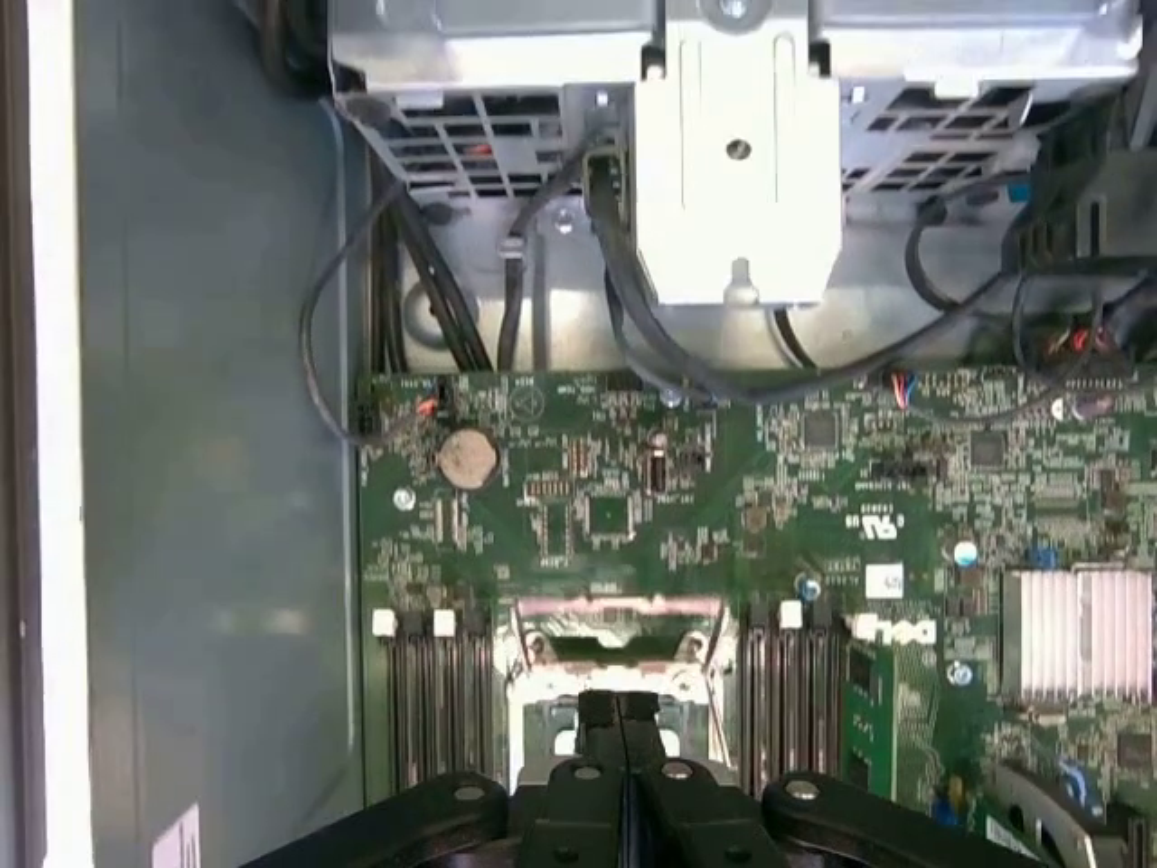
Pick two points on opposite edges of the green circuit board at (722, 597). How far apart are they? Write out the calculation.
Actual size: about 22.7 cm
Endpoints: (362, 597), (1006, 597)
Size in the image = 1006 - 362 = 644 px
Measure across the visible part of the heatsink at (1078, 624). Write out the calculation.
Actual size: about 4.3 cm
Endpoints: (1077, 697), (1079, 571)
Size in the image = sqrt((1079 - 1077)^2 + (697 - 571)^2) = 126 px
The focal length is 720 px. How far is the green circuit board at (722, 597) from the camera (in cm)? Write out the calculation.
Depth = focal length * actual size / size in the image = 720 * 22.7 / 644 = 25.4 cm
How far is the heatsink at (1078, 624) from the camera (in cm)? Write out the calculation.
Depth = focal length * actual size / size in the image = 720 * 4.3 / 126 = 24.6 cm
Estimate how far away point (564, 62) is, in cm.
17.2
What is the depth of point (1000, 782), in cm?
22.1
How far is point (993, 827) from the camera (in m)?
0.220
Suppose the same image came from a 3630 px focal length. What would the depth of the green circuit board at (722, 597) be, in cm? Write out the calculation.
Depth = focal length * actual size / size in the image = 3630 * 22.7 / 644 = 128.0 cm
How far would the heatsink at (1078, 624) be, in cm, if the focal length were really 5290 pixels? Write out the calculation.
Depth = focal length * actual size / size in the image = 5290 * 4.3 / 126 = 180.5 cm
